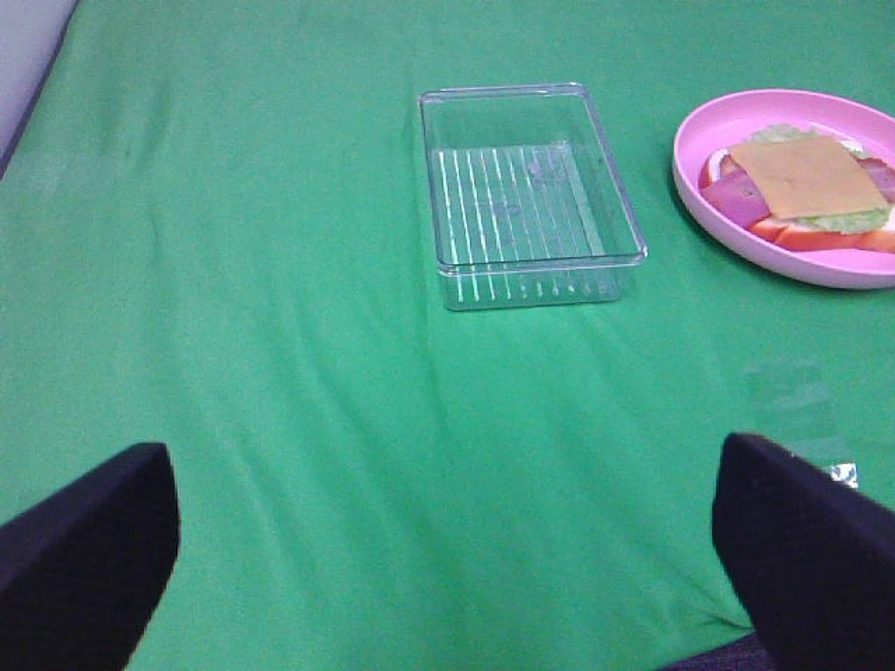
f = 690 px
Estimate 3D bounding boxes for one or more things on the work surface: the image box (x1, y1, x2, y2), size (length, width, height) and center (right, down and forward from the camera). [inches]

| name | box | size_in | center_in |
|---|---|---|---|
| clear plastic container | [418, 82, 646, 310] | [7.6, 5.2, 1.8] | [2.1, -4.2, 19.8] |

